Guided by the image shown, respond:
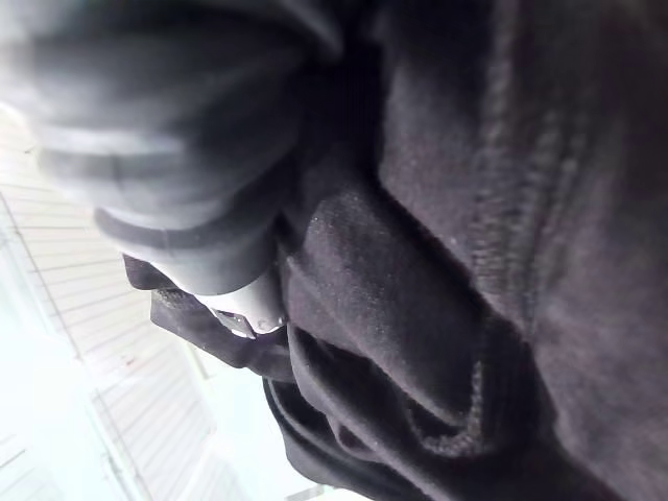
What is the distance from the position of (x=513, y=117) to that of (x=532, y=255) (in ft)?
0.07

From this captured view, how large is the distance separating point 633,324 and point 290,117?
0.211 feet

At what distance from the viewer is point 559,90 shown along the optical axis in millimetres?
46

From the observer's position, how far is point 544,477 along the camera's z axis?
0.07m

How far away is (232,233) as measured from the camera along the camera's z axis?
2.55 inches

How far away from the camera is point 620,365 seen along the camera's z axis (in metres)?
0.05

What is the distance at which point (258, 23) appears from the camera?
0.157 ft

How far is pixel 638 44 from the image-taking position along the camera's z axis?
4.1cm

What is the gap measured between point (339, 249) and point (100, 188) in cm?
4.4

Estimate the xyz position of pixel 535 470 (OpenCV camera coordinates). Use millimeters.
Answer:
(45, 44, 66)

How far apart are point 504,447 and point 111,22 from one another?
0.10 m

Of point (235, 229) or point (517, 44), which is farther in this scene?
point (235, 229)

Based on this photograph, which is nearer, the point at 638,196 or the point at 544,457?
the point at 638,196

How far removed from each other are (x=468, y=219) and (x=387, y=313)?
2.3cm

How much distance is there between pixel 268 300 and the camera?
0.290ft

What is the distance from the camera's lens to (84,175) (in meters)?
0.05

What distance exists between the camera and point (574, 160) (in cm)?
4.4

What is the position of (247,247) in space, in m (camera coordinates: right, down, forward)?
(-0.017, -0.003, 0.068)

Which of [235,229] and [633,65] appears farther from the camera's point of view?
[235,229]

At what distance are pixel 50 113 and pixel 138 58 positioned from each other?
0.01 m

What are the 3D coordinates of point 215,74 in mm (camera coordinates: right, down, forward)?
(-17, -29, 49)
